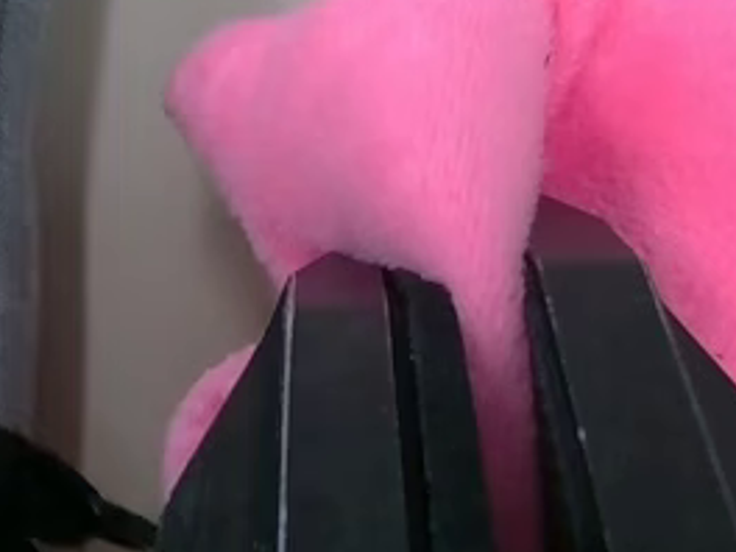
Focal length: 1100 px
The fluffy pink plush toy seen at column 681, row 101 is at a depth of 9.4 centimetres.
The surface at column 380, row 386 is at a depth of 6.6 centimetres.
The surface at column 558, row 224 is at a depth of 8.0 centimetres.
The surface at column 230, row 59 is at a depth of 10.0 centimetres.
The surface at column 673, row 280 is at a depth of 9.1 centimetres.
The surface at column 703, row 388 is at a depth of 6.6 centimetres.
